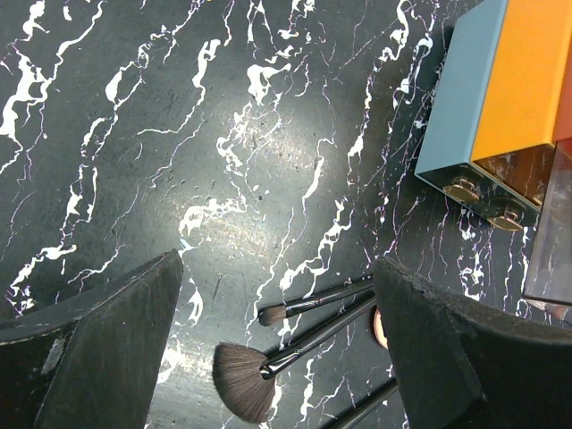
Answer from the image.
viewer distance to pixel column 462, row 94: 16 inches
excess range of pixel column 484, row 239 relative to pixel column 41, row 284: 8 inches
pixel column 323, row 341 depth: 14 inches
